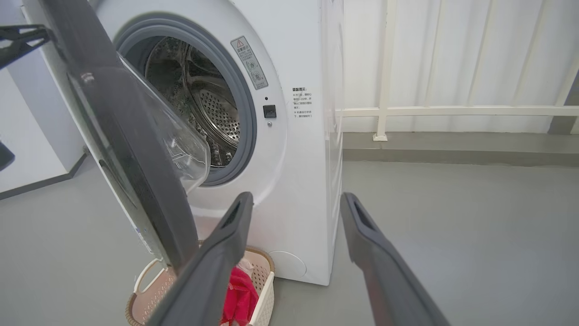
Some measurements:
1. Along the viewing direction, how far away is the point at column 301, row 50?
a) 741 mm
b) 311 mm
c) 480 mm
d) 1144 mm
b)
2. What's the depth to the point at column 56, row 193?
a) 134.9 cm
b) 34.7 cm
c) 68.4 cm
a)
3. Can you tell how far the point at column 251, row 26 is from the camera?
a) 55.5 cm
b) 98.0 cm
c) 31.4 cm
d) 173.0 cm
c)
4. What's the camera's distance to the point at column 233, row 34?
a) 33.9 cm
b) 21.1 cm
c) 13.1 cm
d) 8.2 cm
a)
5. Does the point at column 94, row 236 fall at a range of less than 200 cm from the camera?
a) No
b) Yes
b)
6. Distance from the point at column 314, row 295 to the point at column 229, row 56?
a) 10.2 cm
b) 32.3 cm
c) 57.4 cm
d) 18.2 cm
c)
